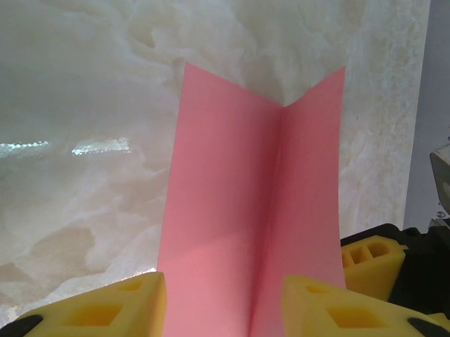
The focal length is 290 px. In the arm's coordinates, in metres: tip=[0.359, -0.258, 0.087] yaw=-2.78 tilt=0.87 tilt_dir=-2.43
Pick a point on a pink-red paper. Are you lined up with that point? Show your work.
Pink-red paper: at (251, 215)
Where the gripper would land if it went straight down: (113, 232)
Error right in the picture ≈ 0.104 m
Error up in the picture ≈ -0.015 m (measured parallel to the ground, though from here the point appears above the landing spot)
Picture right, in the arm's axes = (cos(yaw), sin(yaw)) = (cos(-2.78), sin(-2.78)) = (-0.935, -0.354)
Picture up, in the arm's axes = (-sin(yaw), cos(yaw)) = (0.354, -0.935)
Move = error right × picture right + error up × picture up = 0.104 × (-0.935, -0.354) + (-0.015) × (0.354, -0.935) = (-0.103, -0.023) m
Goal = tip + move = (0.359, -0.258) + (-0.103, -0.023) = (0.256, -0.281) m
Length of the move = √((-0.103)² + (-0.023)²) = 0.106 m
Lined up (within 0.02 m)? 0.106 ≥ 0.02, so no
